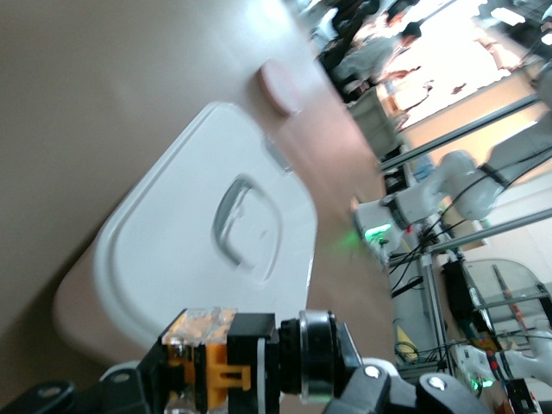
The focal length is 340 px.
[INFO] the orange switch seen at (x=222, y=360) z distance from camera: 11.8 cm
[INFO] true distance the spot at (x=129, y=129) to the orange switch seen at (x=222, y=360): 46.5 cm
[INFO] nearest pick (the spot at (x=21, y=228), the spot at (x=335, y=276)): the spot at (x=21, y=228)
